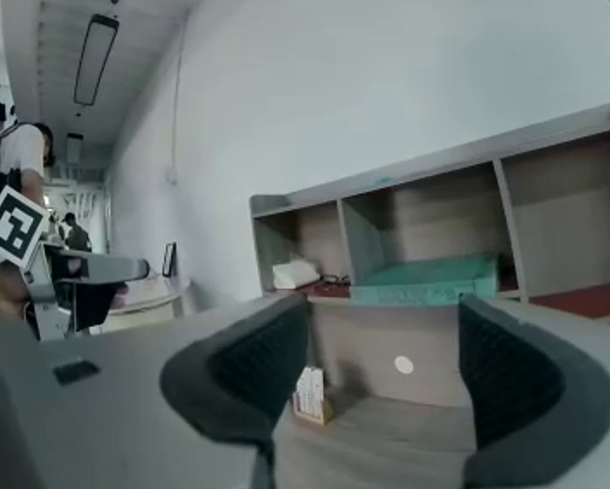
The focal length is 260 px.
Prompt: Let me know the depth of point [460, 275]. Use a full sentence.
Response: Seen from the camera, point [460, 275] lies at a depth of 36.8 centimeters.

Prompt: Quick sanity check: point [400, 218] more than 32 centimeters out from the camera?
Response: Yes.

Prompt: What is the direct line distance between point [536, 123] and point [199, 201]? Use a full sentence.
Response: The direct distance between point [536, 123] and point [199, 201] works out to 133.7 centimeters.

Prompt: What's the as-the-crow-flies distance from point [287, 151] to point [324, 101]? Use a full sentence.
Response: A straight line from point [287, 151] to point [324, 101] would be 19.8 centimeters long.

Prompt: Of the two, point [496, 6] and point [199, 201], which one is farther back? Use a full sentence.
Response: Measured from the camera, the farther of point [496, 6] and point [199, 201] is point [199, 201].

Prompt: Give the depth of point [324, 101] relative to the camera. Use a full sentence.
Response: From the viewpoint of this photo, point [324, 101] is 66.4 centimeters away.

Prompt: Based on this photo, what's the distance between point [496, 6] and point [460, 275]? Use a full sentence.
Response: Going straight from point [496, 6] to point [460, 275] covers 57.8 centimeters.

